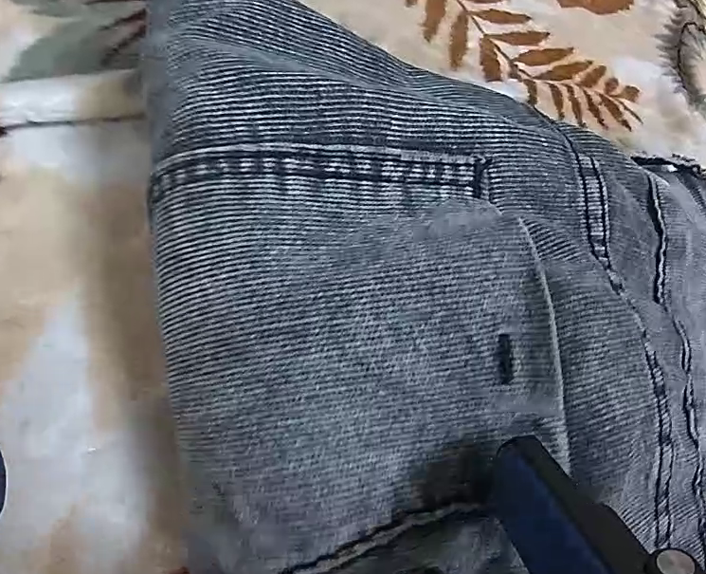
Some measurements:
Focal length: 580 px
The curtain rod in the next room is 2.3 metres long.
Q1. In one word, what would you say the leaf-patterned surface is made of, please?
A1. Fabric

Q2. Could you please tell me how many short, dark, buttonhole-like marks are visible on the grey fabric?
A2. Just one

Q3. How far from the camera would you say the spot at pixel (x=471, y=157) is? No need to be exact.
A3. Roughly 14 cm

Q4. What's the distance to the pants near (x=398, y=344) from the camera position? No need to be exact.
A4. Roughly 12 cm

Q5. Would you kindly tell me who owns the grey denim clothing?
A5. Can't tell from the photo

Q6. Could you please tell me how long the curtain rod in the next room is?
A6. 2.3 metres

